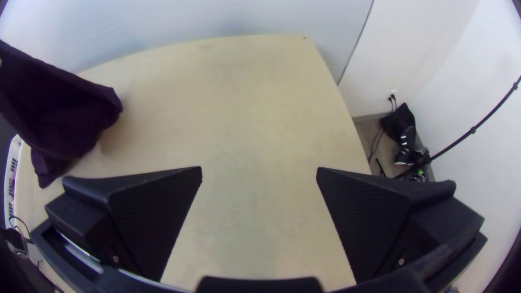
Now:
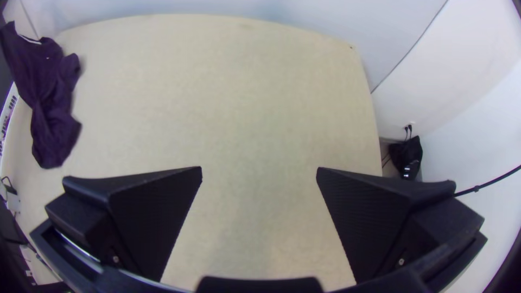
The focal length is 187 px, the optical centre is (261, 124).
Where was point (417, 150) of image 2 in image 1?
[407, 116]
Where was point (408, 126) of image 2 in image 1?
[391, 96]
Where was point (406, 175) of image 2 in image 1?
[405, 143]
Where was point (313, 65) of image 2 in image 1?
[271, 62]
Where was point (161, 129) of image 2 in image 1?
[153, 148]
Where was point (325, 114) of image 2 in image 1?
[290, 100]
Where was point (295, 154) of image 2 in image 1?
[269, 141]
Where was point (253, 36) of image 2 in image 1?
[213, 52]
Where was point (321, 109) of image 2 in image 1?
[284, 98]
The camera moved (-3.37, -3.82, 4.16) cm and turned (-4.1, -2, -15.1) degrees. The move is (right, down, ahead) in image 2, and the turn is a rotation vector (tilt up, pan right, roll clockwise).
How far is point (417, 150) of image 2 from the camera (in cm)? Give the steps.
In image 1: (407, 116)
Lens distortion: too large to triangulate
Depth: about 114.5 cm
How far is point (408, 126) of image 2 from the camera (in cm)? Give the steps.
In image 1: (391, 96)
Lens distortion: too large to triangulate
Depth: about 100.3 cm
